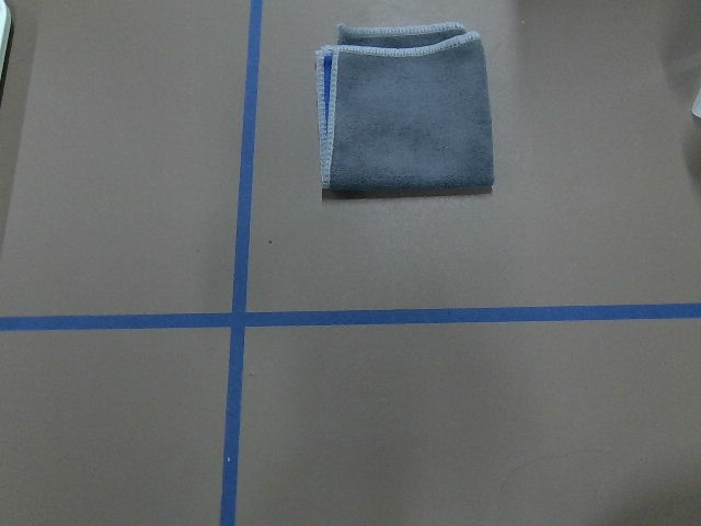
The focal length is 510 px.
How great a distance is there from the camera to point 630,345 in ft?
1.11

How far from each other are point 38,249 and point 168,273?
0.10 m

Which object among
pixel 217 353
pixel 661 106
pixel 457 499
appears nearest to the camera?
pixel 457 499

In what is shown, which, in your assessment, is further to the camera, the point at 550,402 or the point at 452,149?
the point at 452,149

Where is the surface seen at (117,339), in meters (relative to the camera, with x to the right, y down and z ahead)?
(-0.166, 0.055, 0.359)

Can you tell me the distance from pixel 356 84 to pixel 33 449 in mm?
345

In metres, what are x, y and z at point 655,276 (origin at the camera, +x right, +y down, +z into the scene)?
(0.210, 0.011, 0.350)

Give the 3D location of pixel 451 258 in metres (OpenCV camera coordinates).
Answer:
(0.071, -0.002, 0.360)

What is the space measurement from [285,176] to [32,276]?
201mm

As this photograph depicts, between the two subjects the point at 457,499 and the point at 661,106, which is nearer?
the point at 457,499

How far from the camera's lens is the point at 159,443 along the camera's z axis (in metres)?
0.34

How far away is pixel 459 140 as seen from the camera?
369 millimetres

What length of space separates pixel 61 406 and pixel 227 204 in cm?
18.1

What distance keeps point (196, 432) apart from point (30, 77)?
1.054 ft

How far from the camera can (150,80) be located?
409 millimetres

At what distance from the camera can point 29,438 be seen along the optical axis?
346 mm

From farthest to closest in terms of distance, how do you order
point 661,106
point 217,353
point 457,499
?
point 661,106 → point 217,353 → point 457,499

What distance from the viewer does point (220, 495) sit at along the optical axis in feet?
1.08

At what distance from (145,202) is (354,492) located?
0.26 meters

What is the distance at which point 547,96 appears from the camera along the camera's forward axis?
38.7 cm

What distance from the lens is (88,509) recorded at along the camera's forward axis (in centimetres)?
33.3

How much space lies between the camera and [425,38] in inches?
15.44
